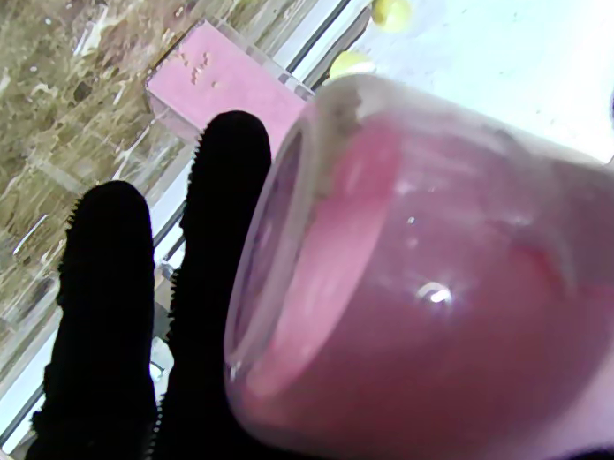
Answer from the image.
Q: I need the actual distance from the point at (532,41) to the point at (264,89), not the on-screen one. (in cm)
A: 36.4 cm
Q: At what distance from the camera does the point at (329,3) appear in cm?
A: 51.2 cm
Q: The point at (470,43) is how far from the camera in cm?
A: 49.3 cm
